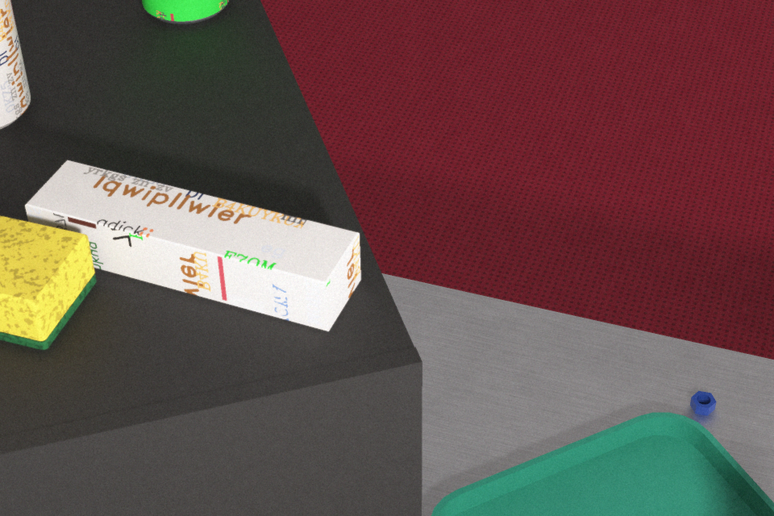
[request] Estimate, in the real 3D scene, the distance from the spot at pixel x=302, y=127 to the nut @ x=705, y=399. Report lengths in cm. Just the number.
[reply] 51.6
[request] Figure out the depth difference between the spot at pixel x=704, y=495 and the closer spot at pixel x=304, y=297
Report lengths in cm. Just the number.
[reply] 40.1
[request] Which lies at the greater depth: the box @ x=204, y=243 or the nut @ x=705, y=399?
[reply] nut
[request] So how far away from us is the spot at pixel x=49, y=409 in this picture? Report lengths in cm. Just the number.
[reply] 78.8
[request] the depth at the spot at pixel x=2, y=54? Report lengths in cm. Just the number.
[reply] 95.2
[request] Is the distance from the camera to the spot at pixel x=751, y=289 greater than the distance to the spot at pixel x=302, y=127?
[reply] Yes
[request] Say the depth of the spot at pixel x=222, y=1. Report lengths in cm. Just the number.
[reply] 108.8
